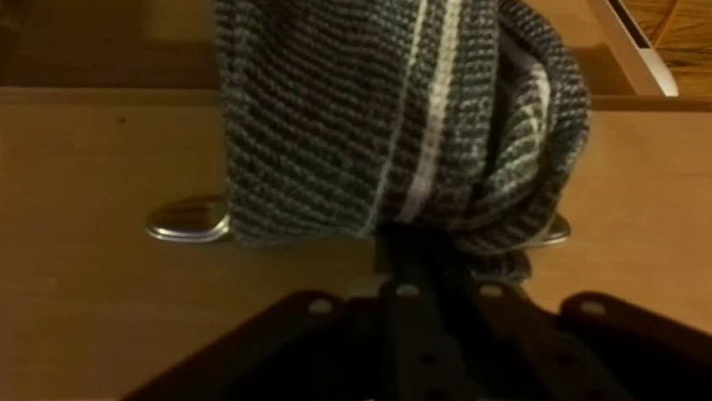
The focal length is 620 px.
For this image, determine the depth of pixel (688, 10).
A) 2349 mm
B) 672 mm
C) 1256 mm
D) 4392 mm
C) 1256 mm
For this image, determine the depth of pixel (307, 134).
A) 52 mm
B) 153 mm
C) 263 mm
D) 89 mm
B) 153 mm
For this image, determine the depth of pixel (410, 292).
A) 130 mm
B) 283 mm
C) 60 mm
A) 130 mm
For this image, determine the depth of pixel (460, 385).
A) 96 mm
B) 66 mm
A) 96 mm
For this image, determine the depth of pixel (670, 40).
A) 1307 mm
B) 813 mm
A) 1307 mm
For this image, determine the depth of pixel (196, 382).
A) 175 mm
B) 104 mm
B) 104 mm
